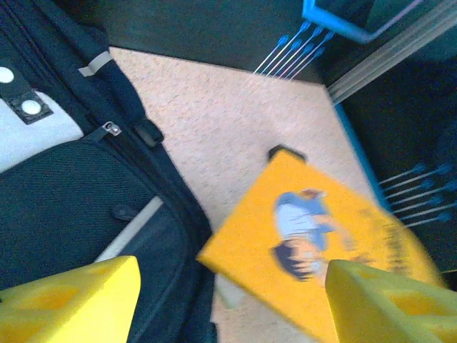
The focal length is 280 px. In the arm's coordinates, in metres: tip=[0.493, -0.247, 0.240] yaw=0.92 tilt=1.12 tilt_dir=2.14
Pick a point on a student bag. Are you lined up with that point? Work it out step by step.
Student bag: at (68, 186)
Going straight down, the gripper lands at: (112, 305)
Offset right in the picture ~ -0.054 m
Offset up in the picture ~ 0.087 m
Picture right, in the arm's axes = (cos(yaw), sin(yaw)) = (cos(0.92), sin(0.92)) = (0.606, 0.796)
Picture up, in the arm's axes = (-sin(yaw), cos(yaw)) = (-0.796, 0.606)
Move = offset right * picture right + offset up * picture up = -0.054 * (0.606, 0.796) + 0.087 * (-0.796, 0.606) = (-0.102, 0.010) m
Goal = tip + move = (0.493, -0.247) + (-0.102, 0.010) = (0.391, -0.237) m
Distance to move = sqrt((-0.102)**2 + 0.010**2) = 0.102 m
Lined up (within 0.02 m)? 0.102 >= 0.02, so no
